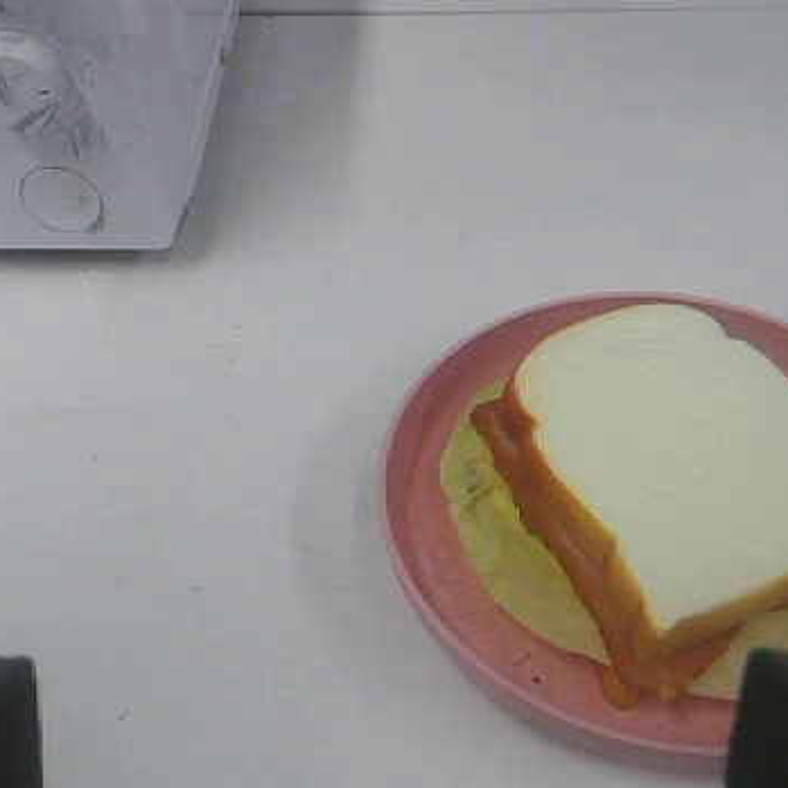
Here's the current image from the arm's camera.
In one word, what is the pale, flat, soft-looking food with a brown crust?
Bread.
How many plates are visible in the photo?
There is one plate visible in the photo.
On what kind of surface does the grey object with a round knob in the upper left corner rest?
The grey object rests on a white tabletop.
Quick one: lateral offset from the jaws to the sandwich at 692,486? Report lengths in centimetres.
With respect to the gripper tips, the lateral displacement of the sandwich at 692,486 is 11.0 cm to the right.
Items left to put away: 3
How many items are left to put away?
There are 3 items left to put away.
